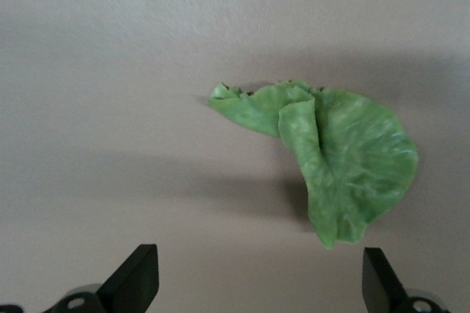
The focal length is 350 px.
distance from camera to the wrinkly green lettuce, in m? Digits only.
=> 0.236
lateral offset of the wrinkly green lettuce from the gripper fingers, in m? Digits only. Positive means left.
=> -0.048
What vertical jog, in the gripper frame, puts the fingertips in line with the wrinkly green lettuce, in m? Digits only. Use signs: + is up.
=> 0.039
